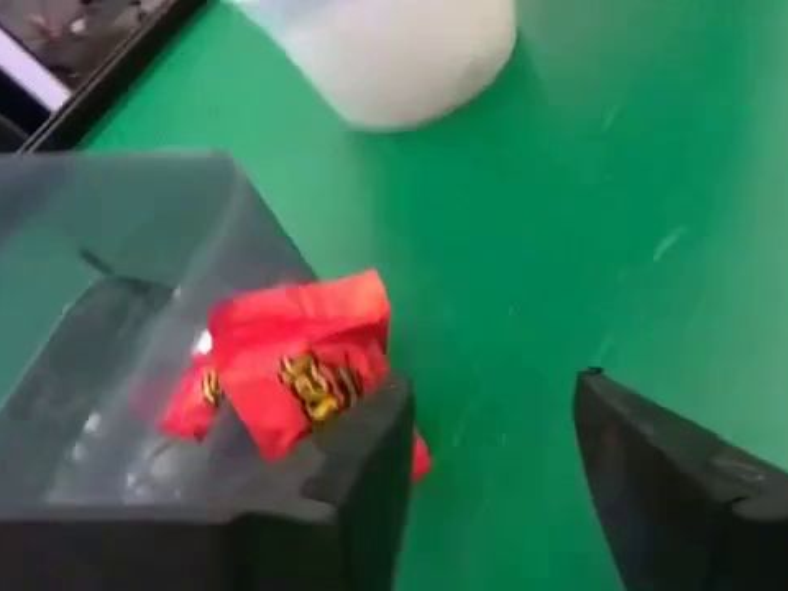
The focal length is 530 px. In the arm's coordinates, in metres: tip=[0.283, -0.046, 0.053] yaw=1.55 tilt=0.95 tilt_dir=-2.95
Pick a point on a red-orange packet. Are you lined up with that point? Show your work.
Red-orange packet: pixel (288, 370)
Going straight down, the gripper lands at: (539, 472)
Error right in the image ≈ -0.058 m
Error up in the image ≈ 0.018 m
Image right, in the arm's axes = (cos(yaw), sin(yaw)) = (cos(1.55), sin(1.55)) = (0.021, 1.000)
Image up, in the arm's axes = (-sin(yaw), cos(yaw)) = (-1.000, 0.021)
Move = error right * image right + error up * image up = -0.058 * (0.021, 1.000) + 0.018 * (-1.000, 0.021) = (-0.019, -0.058) m
New position = tip + move = (0.283, -0.046) + (-0.019, -0.058) = (0.264, -0.104) m
Length of the move = sqrt((-0.019)^2 + (-0.058)^2) = 0.061 m
Lined up (within 0.02 m)? 0.061 >= 0.02, so no
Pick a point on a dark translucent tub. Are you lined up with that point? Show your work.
Dark translucent tub: pixel (66, 312)
Going straight down, the gripper lands at: (539, 472)
Error right in the image ≈ -0.238 m
Error up in the image ≈ 0.099 m
Image right, in the arm's axes = (cos(yaw), sin(yaw)) = (cos(1.55), sin(1.55)) = (0.021, 1.000)
Image up, in the arm's axes = (-sin(yaw), cos(yaw)) = (-1.000, 0.021)
Move = error right * image right + error up * image up = -0.238 * (0.021, 1.000) + 0.099 * (-1.000, 0.021) = (-0.104, -0.236) m
New position = tip + move = (0.283, -0.046) + (-0.104, -0.236) = (0.179, -0.282) m
Length of the move = sqrt((-0.104)^2 + (-0.236)^2) = 0.258 m
Lined up (within 0.02 m)? 0.258 >= 0.02, so no
